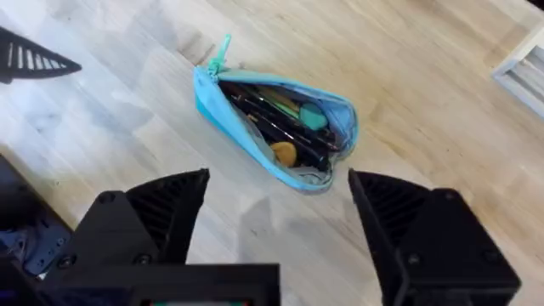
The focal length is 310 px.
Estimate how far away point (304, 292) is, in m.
0.41
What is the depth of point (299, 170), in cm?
39.6
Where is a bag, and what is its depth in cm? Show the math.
Pixel: (272, 127)
Opposite edges: (193, 75), (345, 157)
Apparent size = sqrt((345 - 193)^2 + (157 - 75)^2) = 173 px
True size: about 23.2 cm
Distance from the camera = focal length * true size / apparent size = 310 * 23.2 / 173 = 41.6 cm
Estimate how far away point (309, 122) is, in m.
0.42
